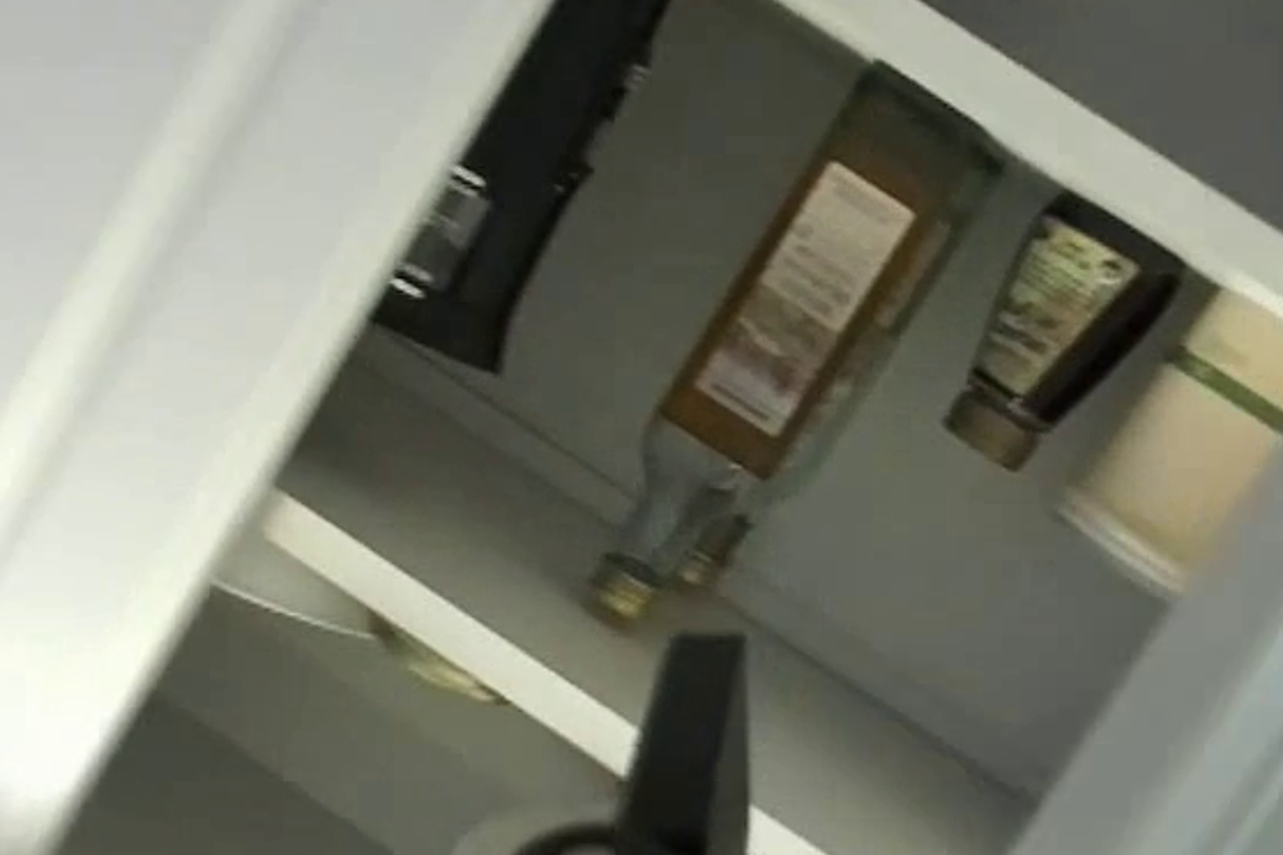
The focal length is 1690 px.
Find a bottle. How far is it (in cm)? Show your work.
Pixel: (1092, 280)
Endpoints: (995, 302), (1108, 373)
Span in pixels = √((1108 − 995)² + (373 − 302)²) = 133 px
Physical span ≈ 6.2 cm
Depth = focal length × physical span ÷ span in pixels = 1690 × 6.2 ÷ 133 = 78.8 cm
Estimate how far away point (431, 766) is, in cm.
106.8
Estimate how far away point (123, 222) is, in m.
0.535
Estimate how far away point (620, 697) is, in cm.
74.4
